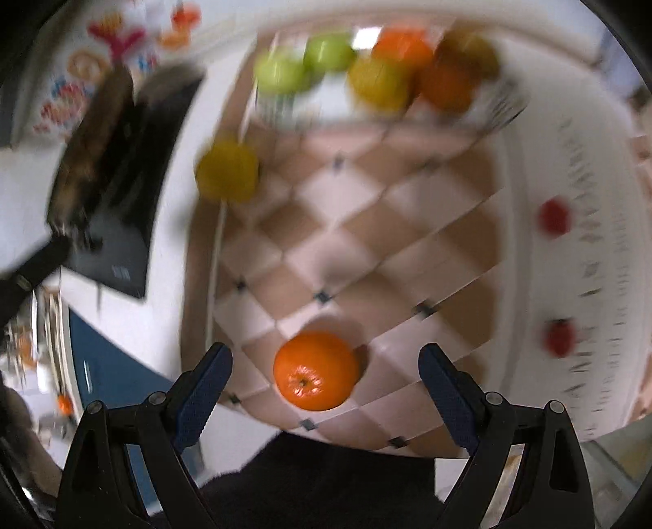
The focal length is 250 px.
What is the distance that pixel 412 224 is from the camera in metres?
0.196

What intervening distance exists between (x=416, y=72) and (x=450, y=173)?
0.096 meters

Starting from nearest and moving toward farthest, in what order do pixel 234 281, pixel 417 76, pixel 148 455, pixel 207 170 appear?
pixel 148 455, pixel 417 76, pixel 207 170, pixel 234 281

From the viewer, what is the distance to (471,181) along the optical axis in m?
0.181

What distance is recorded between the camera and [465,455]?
0.163 m

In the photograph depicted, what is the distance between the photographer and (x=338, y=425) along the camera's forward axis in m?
0.204

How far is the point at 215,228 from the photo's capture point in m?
0.258

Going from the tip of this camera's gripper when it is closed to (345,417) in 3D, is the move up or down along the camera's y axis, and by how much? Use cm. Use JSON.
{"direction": "down", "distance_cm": 9.1}

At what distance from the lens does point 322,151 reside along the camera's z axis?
22.5cm

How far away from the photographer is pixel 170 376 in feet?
0.904

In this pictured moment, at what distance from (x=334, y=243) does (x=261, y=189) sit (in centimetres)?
9.9

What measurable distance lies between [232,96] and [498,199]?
357 millimetres

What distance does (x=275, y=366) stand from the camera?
18.1 cm

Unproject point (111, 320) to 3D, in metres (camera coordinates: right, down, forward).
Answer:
(-0.397, 0.081, 0.339)

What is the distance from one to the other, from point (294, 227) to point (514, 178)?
0.703ft

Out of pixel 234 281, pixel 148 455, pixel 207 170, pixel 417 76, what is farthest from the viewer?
pixel 234 281

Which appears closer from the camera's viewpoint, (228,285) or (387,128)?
(387,128)

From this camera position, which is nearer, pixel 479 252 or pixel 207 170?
pixel 479 252

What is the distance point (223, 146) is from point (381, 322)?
21.1cm

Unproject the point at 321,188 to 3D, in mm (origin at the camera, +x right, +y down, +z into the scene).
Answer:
(-3, -82, 223)

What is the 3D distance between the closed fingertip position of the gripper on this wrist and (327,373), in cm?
4.9

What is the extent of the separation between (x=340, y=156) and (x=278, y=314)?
0.523 ft

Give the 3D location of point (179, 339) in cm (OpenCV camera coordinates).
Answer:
(-17.9, 7.8, 26.9)

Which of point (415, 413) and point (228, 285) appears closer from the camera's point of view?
point (415, 413)

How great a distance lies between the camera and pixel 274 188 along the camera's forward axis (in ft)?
0.782

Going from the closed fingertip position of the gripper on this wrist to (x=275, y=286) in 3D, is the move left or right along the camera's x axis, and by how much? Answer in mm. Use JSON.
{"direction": "left", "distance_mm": 46}

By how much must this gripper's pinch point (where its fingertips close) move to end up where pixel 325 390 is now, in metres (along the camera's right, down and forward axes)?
(0.000, 0.044, 0.035)
